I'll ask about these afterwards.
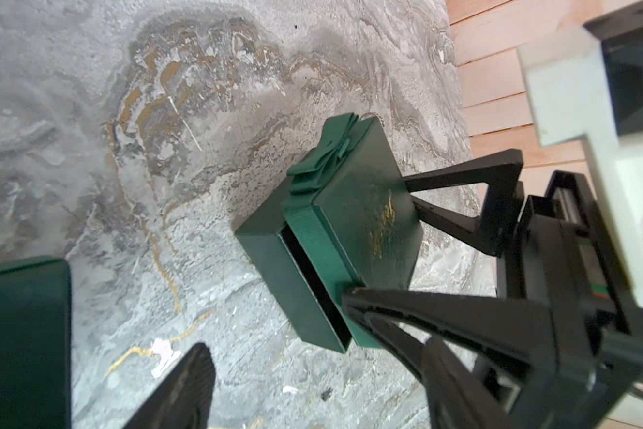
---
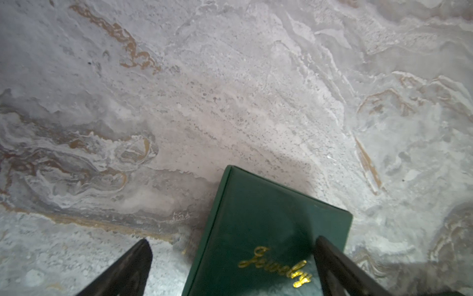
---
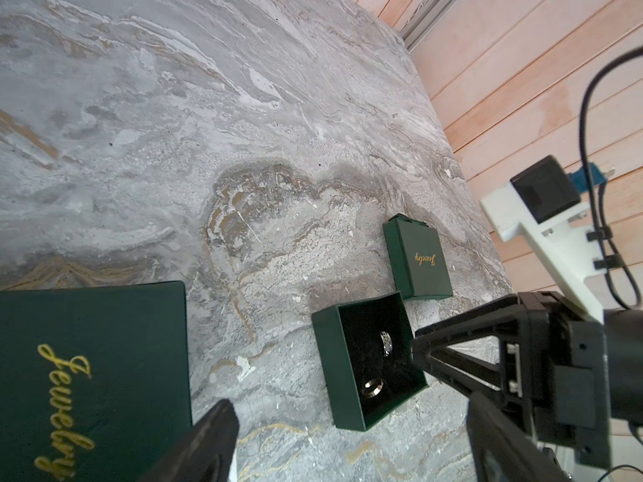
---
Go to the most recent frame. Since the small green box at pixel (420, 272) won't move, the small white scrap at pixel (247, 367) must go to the right in the image to meet it.
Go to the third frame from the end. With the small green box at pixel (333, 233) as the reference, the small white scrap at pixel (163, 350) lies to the left in the picture.
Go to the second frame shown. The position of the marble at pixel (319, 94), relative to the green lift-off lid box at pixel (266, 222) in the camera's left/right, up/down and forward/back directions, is 2.2 in to the right, 3.3 in up and 2.0 in forward.
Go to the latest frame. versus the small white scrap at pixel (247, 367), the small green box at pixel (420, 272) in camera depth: farther
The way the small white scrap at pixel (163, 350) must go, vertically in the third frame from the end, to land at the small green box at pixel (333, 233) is up.
